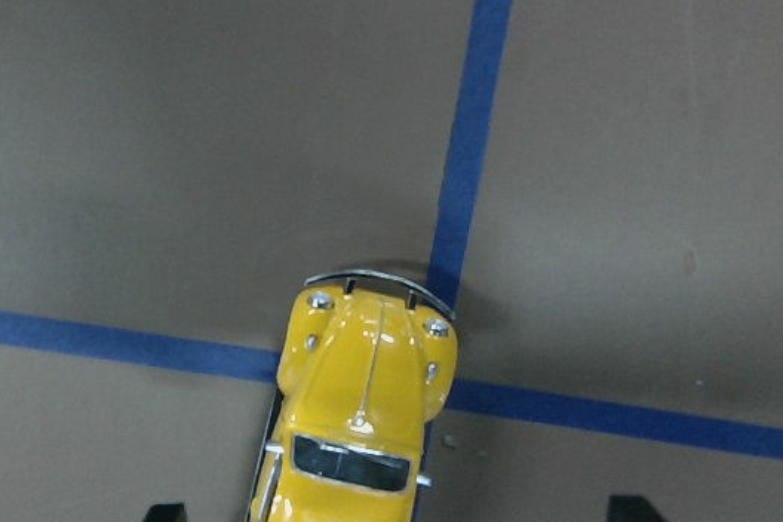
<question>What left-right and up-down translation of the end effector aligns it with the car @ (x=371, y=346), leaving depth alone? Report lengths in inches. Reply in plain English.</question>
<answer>Adjust 0.2 inches to the left and 1.5 inches up.</answer>
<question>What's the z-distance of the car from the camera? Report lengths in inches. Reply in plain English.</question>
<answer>I'd say 6.8 inches.</answer>
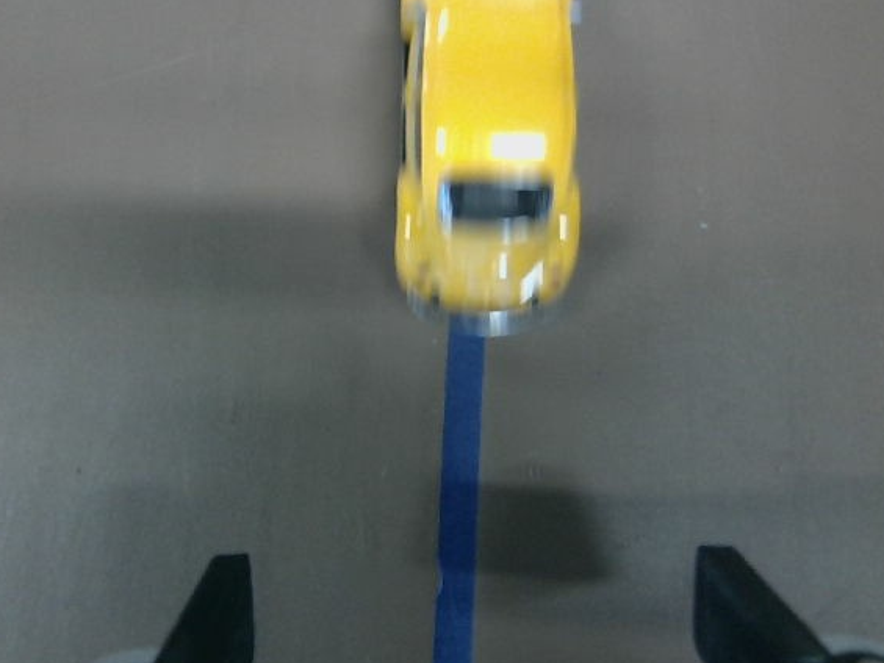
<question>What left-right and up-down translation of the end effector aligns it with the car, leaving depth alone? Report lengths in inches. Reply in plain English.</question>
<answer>Adjust 0.1 inches to the right and 5.0 inches up.</answer>
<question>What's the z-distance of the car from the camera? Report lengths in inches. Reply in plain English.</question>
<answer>I'd say 7.3 inches.</answer>
